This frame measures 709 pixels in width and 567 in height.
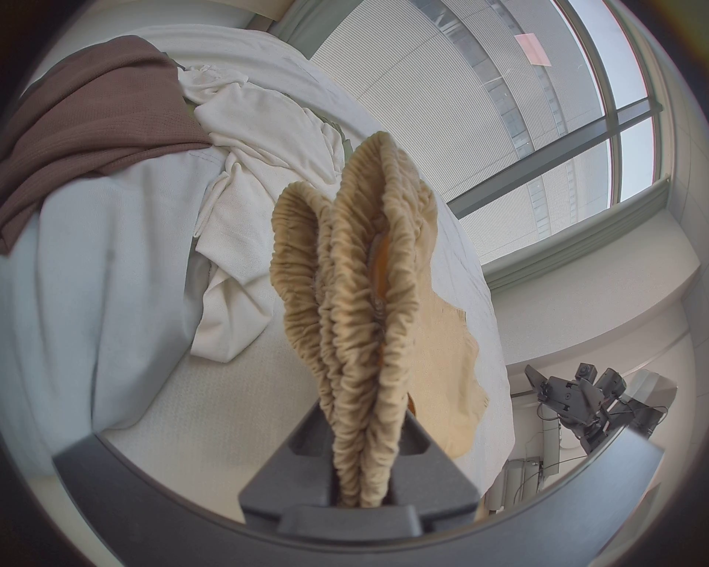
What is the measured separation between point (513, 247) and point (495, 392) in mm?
1519

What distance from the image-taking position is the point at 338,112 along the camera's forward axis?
0.383m

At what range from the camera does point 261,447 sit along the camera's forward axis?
0.092m

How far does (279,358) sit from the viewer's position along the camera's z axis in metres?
0.127

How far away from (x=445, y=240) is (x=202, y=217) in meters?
0.664

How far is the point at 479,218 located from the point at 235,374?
166.7 cm

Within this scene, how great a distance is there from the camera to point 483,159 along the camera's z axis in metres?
1.004

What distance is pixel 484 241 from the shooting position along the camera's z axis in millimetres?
1438

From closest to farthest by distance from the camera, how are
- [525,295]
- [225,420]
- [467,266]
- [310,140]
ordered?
[225,420]
[310,140]
[467,266]
[525,295]

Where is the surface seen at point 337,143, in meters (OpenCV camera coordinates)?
(-0.023, -0.189, 0.220)

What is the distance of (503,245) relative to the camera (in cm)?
143.3

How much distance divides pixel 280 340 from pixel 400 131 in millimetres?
1297

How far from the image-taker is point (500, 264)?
4.912 ft

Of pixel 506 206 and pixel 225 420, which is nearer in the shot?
pixel 225 420

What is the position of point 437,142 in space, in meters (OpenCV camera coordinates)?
(0.517, -0.886, 0.972)

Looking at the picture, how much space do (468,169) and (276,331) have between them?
1.521 metres

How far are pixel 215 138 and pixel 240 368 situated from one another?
6.83 inches

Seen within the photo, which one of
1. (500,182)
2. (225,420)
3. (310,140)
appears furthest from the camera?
(500,182)

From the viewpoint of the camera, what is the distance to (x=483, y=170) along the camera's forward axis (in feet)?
3.503

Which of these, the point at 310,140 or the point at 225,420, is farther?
the point at 310,140

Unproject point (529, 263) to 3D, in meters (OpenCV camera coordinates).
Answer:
(1.620, -0.190, 1.383)

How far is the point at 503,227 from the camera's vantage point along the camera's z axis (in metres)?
1.299

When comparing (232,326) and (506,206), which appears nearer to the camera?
(232,326)
